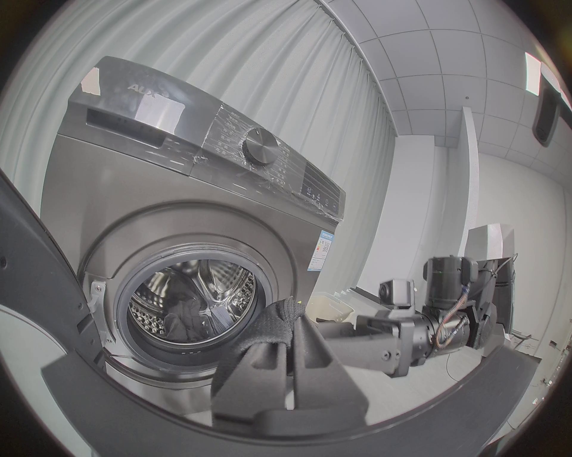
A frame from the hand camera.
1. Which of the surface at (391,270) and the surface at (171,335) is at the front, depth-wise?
surface at (171,335)
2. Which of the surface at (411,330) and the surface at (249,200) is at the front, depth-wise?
surface at (411,330)
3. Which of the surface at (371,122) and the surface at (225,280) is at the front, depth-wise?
surface at (225,280)
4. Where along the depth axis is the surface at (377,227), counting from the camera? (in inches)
90.5
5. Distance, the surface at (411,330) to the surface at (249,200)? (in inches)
9.9
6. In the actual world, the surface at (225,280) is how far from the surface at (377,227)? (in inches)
96.3
